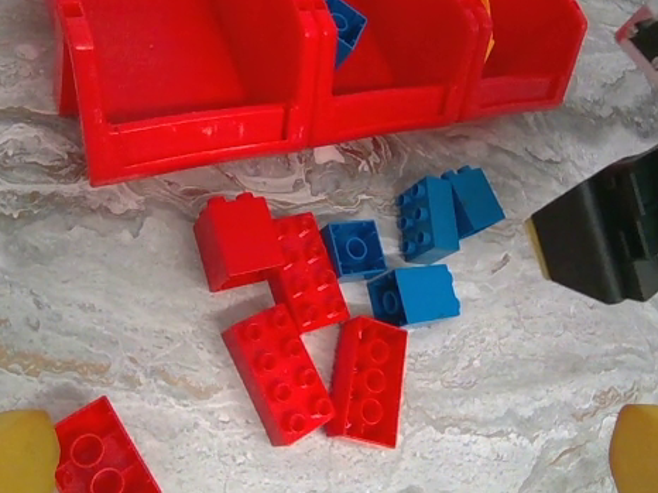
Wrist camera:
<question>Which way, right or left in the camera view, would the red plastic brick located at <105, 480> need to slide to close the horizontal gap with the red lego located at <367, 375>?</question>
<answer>Right</answer>
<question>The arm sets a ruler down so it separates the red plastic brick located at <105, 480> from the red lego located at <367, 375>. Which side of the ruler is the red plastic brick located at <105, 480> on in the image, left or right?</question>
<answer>Left</answer>
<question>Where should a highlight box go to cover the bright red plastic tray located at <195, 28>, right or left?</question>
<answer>Left</answer>
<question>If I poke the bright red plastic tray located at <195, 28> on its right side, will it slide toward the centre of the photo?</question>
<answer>No</answer>
